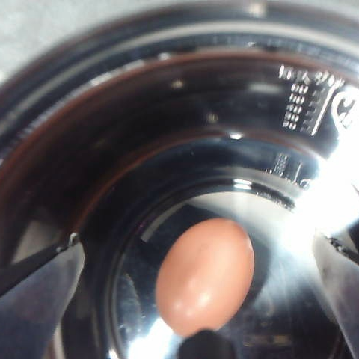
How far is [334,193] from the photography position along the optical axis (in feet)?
0.61

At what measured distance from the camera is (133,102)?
167 millimetres

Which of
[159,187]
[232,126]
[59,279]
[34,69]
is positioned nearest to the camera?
[59,279]

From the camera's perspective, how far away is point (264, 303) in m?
0.20

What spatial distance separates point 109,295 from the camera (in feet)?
0.68

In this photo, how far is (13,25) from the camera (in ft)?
1.18

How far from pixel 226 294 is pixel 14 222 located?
10.1 centimetres

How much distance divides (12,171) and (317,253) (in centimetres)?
13.2

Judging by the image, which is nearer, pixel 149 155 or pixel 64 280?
pixel 64 280

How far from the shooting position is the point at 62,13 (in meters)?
0.35

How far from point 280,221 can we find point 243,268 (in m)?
0.08

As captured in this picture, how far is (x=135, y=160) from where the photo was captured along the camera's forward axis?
0.20 metres

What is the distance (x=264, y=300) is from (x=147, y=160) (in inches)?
4.29

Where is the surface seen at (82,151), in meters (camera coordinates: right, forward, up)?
(-0.048, 0.172, 0.014)

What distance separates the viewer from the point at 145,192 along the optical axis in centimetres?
21.2

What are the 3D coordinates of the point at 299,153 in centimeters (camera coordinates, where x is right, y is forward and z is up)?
(6.7, 18.5, 1.5)

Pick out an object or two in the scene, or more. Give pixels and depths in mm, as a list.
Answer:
- egg (205,274): 148 mm

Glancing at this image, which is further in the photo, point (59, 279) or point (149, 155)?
point (149, 155)
